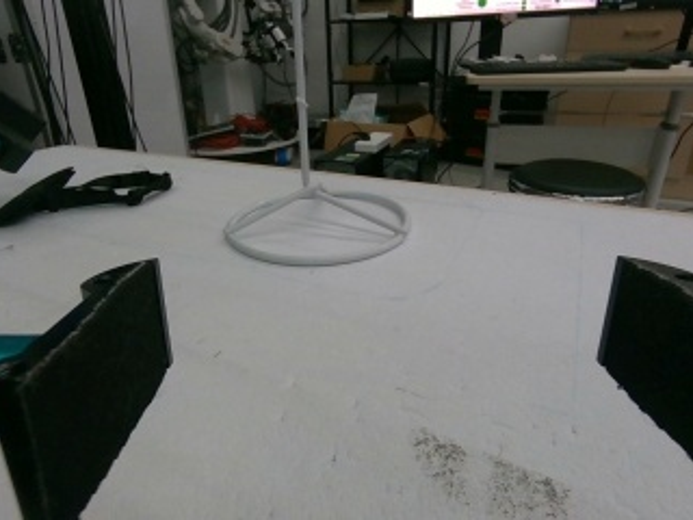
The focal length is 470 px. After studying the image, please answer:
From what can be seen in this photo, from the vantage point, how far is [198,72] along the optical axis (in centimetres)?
257.2

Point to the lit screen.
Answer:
(505, 7)

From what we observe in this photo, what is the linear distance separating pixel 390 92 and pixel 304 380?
3116 millimetres

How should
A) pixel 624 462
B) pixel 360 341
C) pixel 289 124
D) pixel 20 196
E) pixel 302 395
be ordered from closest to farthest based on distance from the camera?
pixel 624 462 → pixel 302 395 → pixel 360 341 → pixel 20 196 → pixel 289 124

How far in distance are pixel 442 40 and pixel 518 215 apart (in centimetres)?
290.6

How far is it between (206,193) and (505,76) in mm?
1107

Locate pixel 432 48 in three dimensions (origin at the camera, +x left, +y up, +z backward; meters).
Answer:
(-0.506, 1.256, -2.806)

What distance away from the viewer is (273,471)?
6.25 inches

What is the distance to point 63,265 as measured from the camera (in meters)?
0.304

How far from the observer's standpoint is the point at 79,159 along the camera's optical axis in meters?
0.576

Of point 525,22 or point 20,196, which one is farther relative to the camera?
point 525,22

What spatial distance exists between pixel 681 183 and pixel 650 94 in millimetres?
427

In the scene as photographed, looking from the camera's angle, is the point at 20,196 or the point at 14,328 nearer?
the point at 14,328

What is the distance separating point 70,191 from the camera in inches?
15.72

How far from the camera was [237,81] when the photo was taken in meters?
2.624

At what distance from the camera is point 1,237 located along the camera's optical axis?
0.349 meters

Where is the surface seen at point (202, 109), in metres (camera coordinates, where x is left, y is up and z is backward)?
(0.818, 0.852, -2.637)

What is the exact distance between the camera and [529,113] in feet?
7.823
